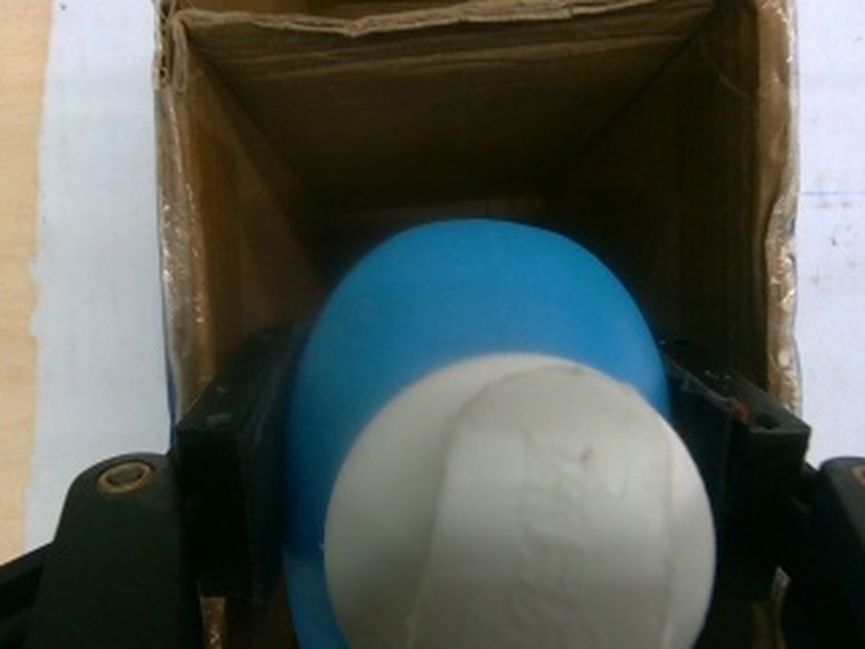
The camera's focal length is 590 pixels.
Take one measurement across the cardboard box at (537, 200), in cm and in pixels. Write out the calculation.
True size ~ 10.0 cm
Opposite edges: (163, 202), (793, 200)
Size in the image = sqrt((793 - 163)**2 + (202 - 200)**2) = 630 px
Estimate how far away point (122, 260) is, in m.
0.264
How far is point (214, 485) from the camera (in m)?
0.069
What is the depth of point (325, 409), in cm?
7.7
